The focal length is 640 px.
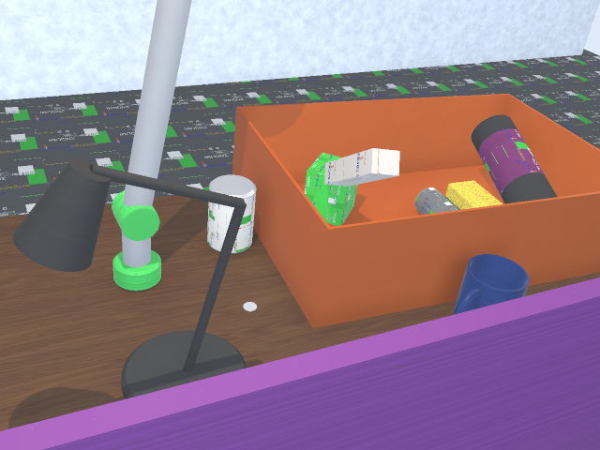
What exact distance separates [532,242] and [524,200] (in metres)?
0.170

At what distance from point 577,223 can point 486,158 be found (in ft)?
0.896

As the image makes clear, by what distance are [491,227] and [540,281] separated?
19.3 cm

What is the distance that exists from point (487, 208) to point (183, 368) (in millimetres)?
475

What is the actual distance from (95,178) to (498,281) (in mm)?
642

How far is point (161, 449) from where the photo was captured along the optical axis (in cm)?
38.7

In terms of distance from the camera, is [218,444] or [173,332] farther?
[173,332]

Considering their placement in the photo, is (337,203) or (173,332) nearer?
(173,332)

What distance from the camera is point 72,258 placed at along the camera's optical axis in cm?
60.5

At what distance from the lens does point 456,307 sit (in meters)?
0.968

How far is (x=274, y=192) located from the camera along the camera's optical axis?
0.999m

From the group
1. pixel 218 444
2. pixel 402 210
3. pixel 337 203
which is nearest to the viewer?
pixel 218 444

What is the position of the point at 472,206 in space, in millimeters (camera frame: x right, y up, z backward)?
(324, 34, -1195)

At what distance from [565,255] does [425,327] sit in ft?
2.251

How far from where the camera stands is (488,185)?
134.9 cm

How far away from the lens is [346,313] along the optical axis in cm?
92.5

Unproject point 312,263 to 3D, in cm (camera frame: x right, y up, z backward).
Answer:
(1.8, -5.4, -88.8)

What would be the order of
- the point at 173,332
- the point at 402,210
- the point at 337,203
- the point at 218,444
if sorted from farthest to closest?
the point at 402,210 > the point at 337,203 > the point at 173,332 > the point at 218,444

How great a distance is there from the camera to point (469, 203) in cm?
120.4

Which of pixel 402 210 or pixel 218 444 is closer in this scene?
pixel 218 444

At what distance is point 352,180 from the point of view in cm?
100.0

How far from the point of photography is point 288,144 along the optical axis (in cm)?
120.7

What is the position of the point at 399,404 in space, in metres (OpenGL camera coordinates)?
(0.074, -0.133, -0.475)
